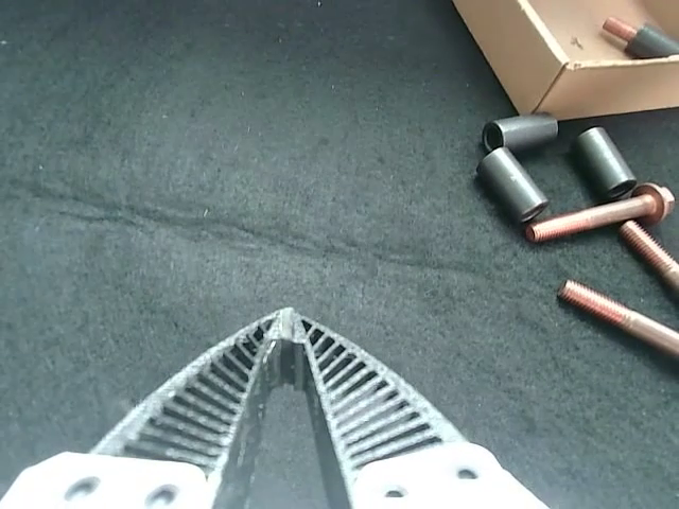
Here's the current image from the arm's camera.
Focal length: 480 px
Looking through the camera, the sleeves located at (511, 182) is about 8.4 inches away.
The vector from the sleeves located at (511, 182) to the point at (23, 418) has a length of 8.0 inches.
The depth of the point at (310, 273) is 7.5 inches.
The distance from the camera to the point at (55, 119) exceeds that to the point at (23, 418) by 2.0 inches.
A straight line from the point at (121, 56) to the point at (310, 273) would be 5.4 inches long.
